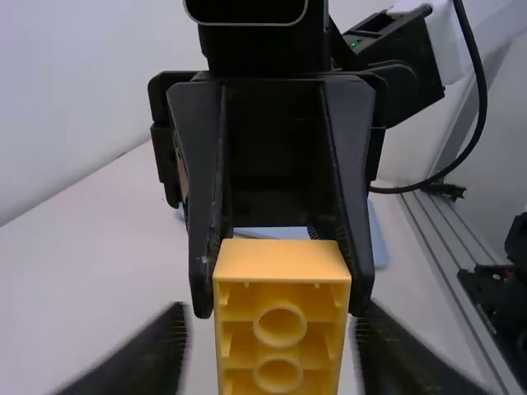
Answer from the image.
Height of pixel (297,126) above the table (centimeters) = 28.0
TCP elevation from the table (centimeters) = 24.0
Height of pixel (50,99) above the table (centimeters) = 14.9
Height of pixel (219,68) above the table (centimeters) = 29.4
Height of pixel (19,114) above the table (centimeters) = 13.7
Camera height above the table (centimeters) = 31.3
